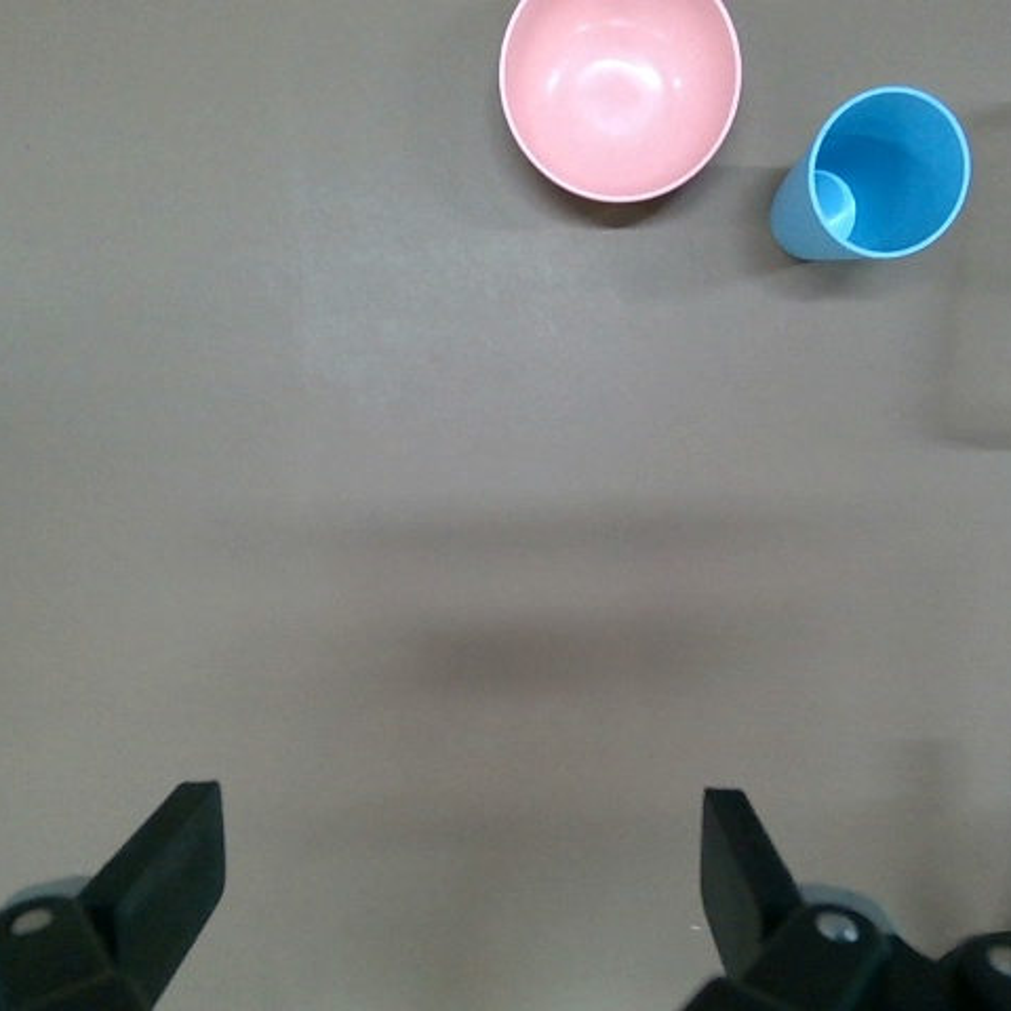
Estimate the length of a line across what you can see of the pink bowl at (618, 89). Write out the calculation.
Real span ≈ 13.3 cm
Edges: (502, 101), (738, 101)
Span in pixels = 738 - 502 = 236 px
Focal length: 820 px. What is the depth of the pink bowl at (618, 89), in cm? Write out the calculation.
Depth = focal length × real span / span in pixels = 820 × 13.3 / 236 = 46.2 cm
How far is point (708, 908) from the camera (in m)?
0.141
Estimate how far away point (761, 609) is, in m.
0.555
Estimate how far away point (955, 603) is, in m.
0.556
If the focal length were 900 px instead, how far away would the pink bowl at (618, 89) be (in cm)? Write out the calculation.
Depth = focal length × real span / span in pixels = 900 × 13.3 / 236 = 50.7 cm
